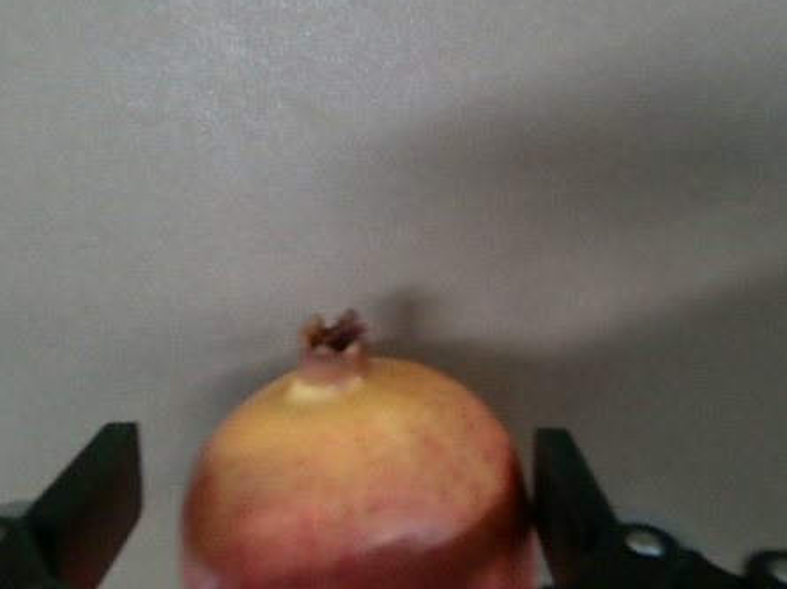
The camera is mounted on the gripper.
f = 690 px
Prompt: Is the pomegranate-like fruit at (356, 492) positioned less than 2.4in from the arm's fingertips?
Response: Yep.

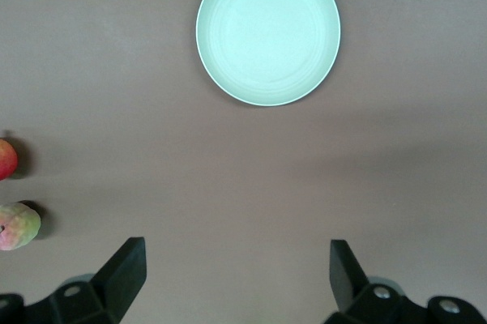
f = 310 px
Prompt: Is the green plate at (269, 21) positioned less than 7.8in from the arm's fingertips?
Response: Nope.

